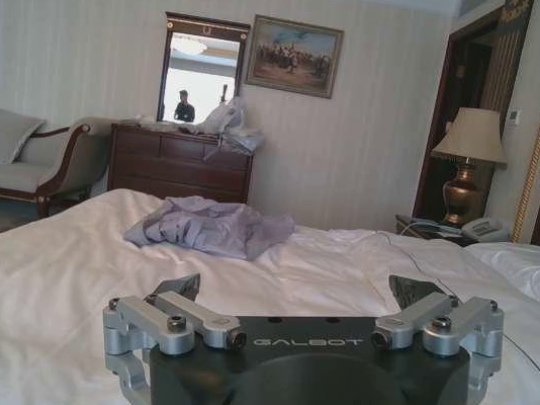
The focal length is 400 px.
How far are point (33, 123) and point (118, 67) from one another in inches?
36.03

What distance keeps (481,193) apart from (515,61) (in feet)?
2.786

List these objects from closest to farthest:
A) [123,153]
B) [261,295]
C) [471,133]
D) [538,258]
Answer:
[261,295]
[538,258]
[471,133]
[123,153]

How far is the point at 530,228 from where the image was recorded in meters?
2.072

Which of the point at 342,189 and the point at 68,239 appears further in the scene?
the point at 342,189

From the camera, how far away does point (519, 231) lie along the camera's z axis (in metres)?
2.148

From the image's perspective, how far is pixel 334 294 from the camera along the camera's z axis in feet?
3.270

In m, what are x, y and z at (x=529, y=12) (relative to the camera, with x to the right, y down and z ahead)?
(1.573, -1.151, 2.323)

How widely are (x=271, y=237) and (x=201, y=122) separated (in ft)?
7.003

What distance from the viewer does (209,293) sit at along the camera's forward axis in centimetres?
90.5

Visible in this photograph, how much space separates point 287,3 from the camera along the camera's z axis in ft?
11.270

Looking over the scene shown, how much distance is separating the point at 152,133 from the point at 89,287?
99.24 inches

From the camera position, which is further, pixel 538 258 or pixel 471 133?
pixel 471 133

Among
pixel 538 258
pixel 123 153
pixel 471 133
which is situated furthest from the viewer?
pixel 123 153

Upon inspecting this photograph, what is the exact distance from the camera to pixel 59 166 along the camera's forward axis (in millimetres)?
2962

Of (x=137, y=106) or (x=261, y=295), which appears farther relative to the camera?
(x=137, y=106)

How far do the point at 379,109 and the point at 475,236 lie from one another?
72.16 inches

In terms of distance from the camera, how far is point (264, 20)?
345.2cm

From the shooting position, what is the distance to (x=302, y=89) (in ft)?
11.680

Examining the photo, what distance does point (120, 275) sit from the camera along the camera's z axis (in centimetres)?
91.2

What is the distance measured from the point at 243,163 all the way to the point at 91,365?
2.659m

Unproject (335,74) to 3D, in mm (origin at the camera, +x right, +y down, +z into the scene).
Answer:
(590, -1158, 3536)

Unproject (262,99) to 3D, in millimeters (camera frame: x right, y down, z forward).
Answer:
(-68, -937, 3588)
